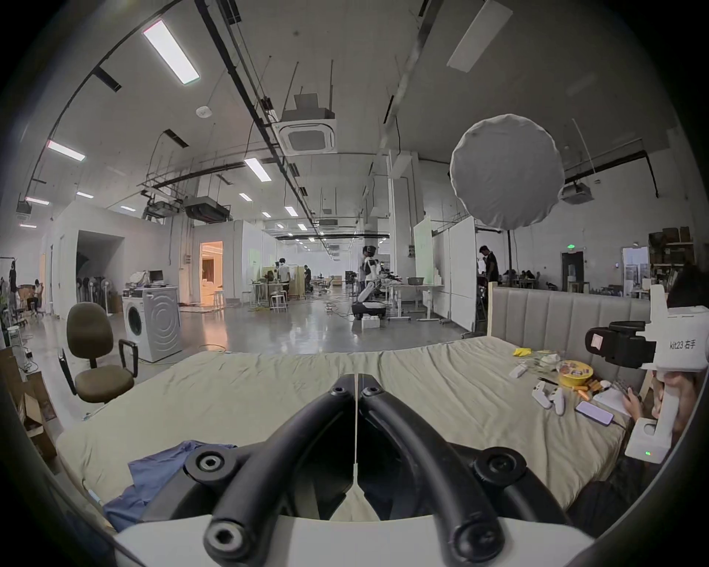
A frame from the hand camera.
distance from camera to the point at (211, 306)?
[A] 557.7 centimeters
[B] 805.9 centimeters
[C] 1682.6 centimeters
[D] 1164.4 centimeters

[A] 557.7 centimeters

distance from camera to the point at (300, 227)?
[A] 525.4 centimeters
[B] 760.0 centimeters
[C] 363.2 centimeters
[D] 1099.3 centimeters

[B] 760.0 centimeters

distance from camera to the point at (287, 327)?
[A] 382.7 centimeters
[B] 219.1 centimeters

[A] 382.7 centimeters

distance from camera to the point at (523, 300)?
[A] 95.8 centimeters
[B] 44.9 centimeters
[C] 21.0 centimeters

[A] 95.8 centimeters

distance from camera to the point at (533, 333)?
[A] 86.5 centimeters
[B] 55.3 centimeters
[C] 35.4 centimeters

[A] 86.5 centimeters

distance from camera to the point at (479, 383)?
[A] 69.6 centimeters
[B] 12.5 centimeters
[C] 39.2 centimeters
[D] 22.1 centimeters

[A] 69.6 centimeters

